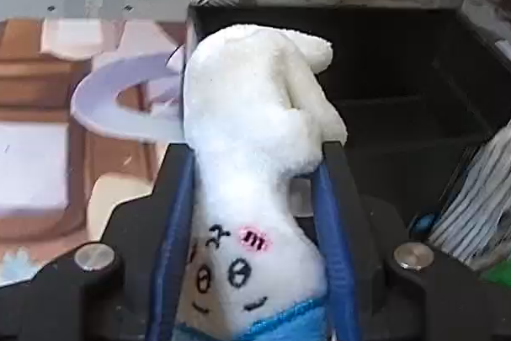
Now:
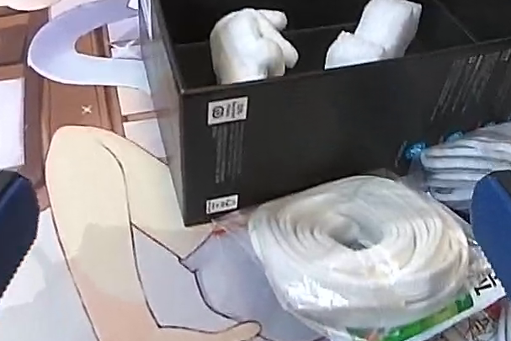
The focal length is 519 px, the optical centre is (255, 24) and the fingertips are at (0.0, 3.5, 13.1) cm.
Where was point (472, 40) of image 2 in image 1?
[484, 127]
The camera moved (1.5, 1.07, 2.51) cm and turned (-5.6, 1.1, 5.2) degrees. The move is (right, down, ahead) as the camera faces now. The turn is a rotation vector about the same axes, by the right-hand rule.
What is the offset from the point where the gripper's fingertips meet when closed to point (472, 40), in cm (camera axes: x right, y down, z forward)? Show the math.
Same point in image 1: (484, 127)
Lens distortion: too large to triangulate
Depth ~ 26.3 cm
Right of the camera ~ 11.7 cm
Down from the camera ~ 0.9 cm
Offset = (right, down, depth) - fingertips = (11.7, 0.9, 26.3) - (0.0, 3.5, 13.1) = (11.7, -2.6, 13.2) cm
If I closed now, would that point be between the fingertips? no
